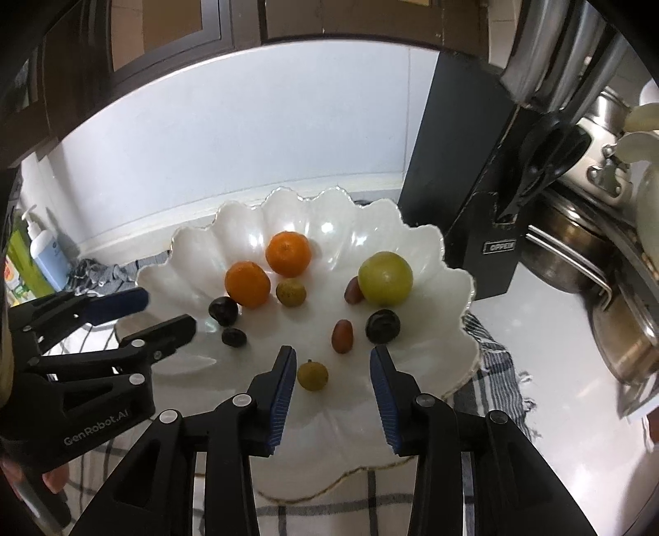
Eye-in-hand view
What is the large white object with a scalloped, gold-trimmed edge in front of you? A bowl
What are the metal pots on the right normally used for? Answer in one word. Cooking
Compare the reddish oval fruit at pixel [353, 290] with the small yellow-brown fruit at pixel [312, 374]: which one is closer to the camera? the small yellow-brown fruit
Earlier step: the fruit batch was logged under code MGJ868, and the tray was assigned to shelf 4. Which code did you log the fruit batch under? MGJ868
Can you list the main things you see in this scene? Fruit, scalloped dish, checked cloth, utensils, pots, bottles, cupboards, gripper fingers
